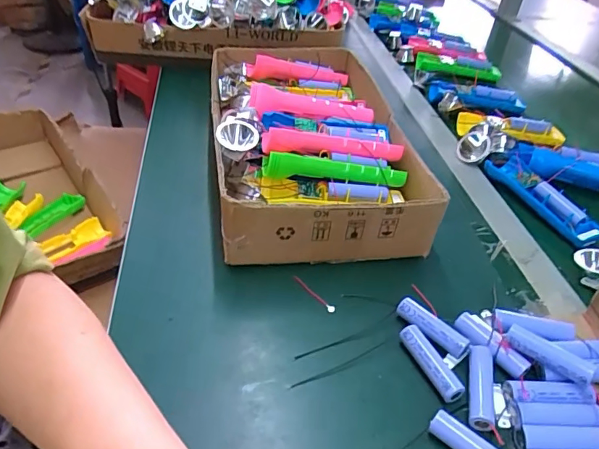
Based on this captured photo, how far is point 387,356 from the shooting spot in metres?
0.400

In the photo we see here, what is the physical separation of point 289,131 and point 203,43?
372 mm

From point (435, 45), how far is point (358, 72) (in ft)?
0.920

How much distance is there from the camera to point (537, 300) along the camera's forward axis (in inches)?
17.97

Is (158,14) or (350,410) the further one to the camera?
(158,14)

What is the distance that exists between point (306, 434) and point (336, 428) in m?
0.022

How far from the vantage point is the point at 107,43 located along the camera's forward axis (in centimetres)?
79.4

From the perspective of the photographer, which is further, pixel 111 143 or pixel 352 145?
pixel 111 143

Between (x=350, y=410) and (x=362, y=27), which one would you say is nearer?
(x=350, y=410)

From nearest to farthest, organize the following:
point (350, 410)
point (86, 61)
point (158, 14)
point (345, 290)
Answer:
point (350, 410), point (345, 290), point (158, 14), point (86, 61)

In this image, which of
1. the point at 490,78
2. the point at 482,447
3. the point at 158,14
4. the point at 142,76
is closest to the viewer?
the point at 482,447

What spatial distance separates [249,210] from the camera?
41.6 centimetres

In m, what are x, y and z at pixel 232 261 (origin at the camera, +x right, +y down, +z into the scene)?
(-0.064, 0.035, 0.457)

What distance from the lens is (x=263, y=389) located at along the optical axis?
369 mm

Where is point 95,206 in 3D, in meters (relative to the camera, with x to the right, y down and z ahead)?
(-0.325, -0.028, 0.762)

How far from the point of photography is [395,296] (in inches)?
17.57

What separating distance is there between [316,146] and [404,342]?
23.3 centimetres

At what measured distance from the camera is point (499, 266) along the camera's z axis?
49.2cm

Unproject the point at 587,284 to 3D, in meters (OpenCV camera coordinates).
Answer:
(0.292, 0.061, 0.485)

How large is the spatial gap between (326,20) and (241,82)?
21.9 centimetres

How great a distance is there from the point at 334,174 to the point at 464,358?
22.6 centimetres

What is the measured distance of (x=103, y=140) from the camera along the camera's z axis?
38.23 inches

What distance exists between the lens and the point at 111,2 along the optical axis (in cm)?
78.1
